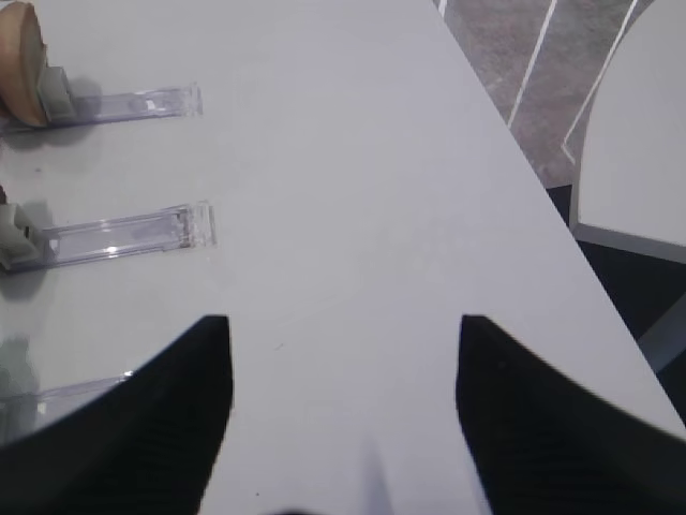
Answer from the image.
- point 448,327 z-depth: 12.6 inches
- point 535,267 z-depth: 14.0 inches
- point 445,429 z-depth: 11.1 inches
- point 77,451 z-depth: 2.6 inches
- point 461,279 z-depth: 13.5 inches
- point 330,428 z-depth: 10.8 inches
